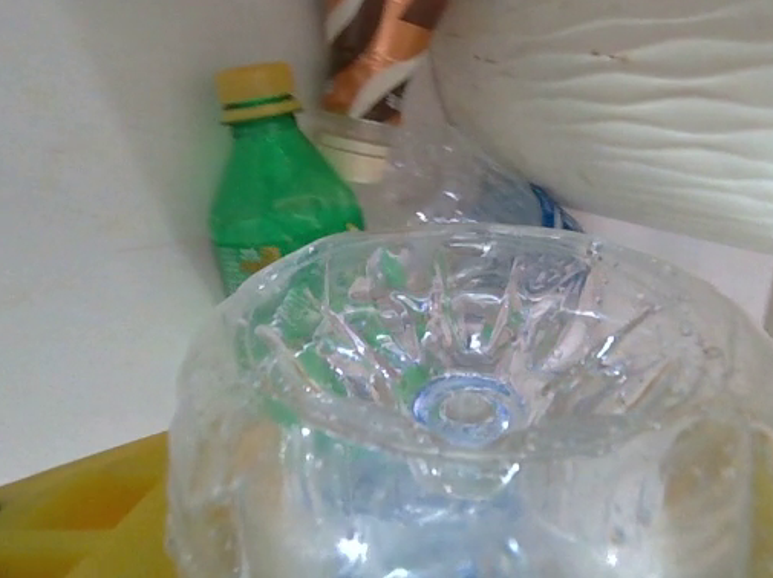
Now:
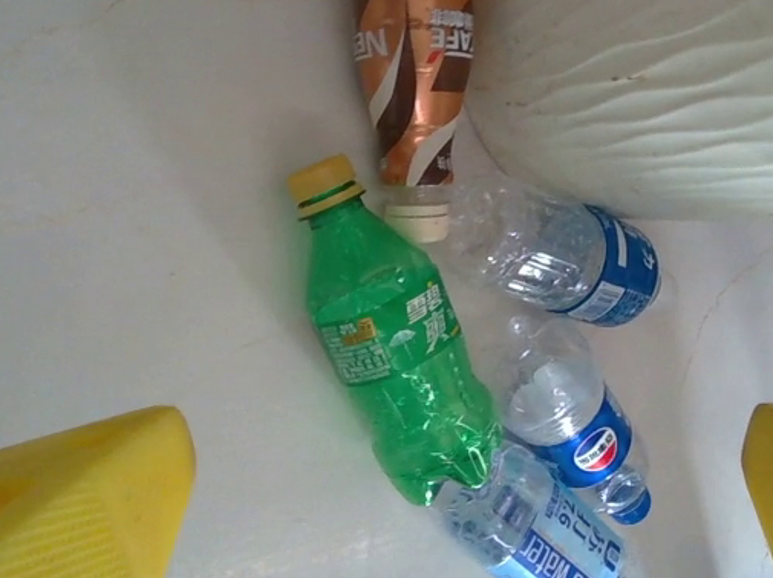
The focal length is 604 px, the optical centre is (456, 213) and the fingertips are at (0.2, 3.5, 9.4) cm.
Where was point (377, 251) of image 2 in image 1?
[300, 179]
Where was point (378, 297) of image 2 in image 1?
[291, 228]
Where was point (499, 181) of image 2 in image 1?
[448, 136]
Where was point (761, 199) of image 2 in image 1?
[710, 214]
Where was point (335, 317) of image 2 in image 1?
[237, 239]
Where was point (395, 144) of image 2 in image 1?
[346, 68]
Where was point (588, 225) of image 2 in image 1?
[528, 204]
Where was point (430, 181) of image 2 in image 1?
[376, 117]
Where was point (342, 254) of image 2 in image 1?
[261, 173]
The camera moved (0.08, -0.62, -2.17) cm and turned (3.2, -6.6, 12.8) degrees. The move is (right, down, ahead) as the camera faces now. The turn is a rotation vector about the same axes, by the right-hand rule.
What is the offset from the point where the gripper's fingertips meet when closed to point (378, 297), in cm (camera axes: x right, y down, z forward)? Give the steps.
Match in image 1: (291, 228)
Lens distortion: small
Corrected for the turn = (291, 228) rotated by (-3.2, 6.6, -12.8) degrees = (374, 289)
Shift in y = 289 − 297 = -8 px, too small to triangulate
Depth ≈ 25.1 cm
Right of the camera = (x − centre x) × depth ÷ focal length = (378 − 456) × 25.1 ÷ 604 = -3.2 cm
Down from the camera = (y − centre y) × depth ÷ focal length = (297 − 213) × 25.1 ÷ 604 = 3.5 cm
Offset = (right, down, depth) − fingertips = (-3.2, 3.5, 25.1) − (0.2, 3.5, 9.4) = (-3.4, 0.0, 15.7) cm
Between the fingers? no
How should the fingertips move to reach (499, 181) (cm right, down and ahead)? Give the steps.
Match in image 1: (448, 136)
Lens distortion: small
Corrected for the turn = (448, 136) rotated by (-3.2, 6.6, -12.8) degrees = (504, 166)
Shift in y = 166 − 181 = -15 px
Pixels from centre = 166 − 213 = -47 px
Depth = (focal length × move down − pixels from centre × move ahead) ÷ shift = (604 × (-0.62) − (-47) × (-2.17)) ÷ (-15) = (-374.48 − 101.99) ÷ (-15) = -476.47 ÷ (-15) = 31.8 cm
Right of the camera = (x − centre x) × depth ÷ focal length = (499 − 456) × 31.8 ÷ 604 = 2.3 cm
Down from the camera = (y − centre y) × depth ÷ focal length = (181 − 213) × 31.8 ÷ 604 = -1.7 cm
Offset = (right, down, depth) − fingertips = (2.3, -1.7, 31.8) − (0.2, 3.5, 9.4) = (2.1, -5.2, 22.4) cm
Between the fingers? no
